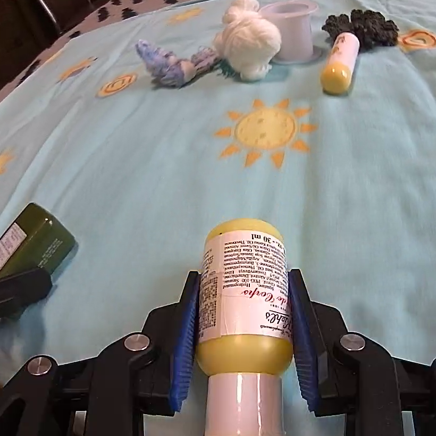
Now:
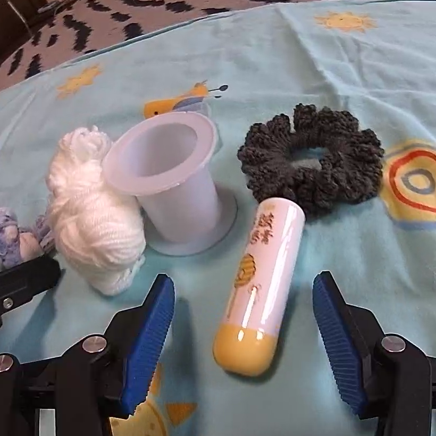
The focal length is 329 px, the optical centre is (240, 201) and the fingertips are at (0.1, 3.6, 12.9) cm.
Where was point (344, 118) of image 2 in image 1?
[377, 15]
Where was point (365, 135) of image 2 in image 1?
[388, 21]
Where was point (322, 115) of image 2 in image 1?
[365, 12]
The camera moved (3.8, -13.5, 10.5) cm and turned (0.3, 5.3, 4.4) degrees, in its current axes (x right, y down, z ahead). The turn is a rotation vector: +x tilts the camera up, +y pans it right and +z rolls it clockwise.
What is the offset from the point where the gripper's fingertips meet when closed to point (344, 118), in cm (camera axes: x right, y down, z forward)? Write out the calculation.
In image 1: (377, 15)
Lens distortion: too large to triangulate
Depth by eye ≈ 14.6 cm
Right of the camera ≈ 4.9 cm
Down from the camera ≈ -3.9 cm
Offset = (right, down, depth) - fingertips = (4.9, -3.9, 14.6) - (0.1, 3.6, 12.9) = (4.8, -7.5, 1.7) cm
Between the fingers? no
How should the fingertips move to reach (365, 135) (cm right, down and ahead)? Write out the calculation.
In image 1: (388, 21)
Lens distortion: too large to triangulate
Depth by eye ≈ 14.2 cm
Right of the camera ≈ 5.8 cm
Down from the camera ≈ -3.1 cm
Offset = (right, down, depth) - fingertips = (5.8, -3.1, 14.2) - (0.1, 3.6, 12.9) = (5.7, -6.7, 1.3) cm
Between the fingers? no
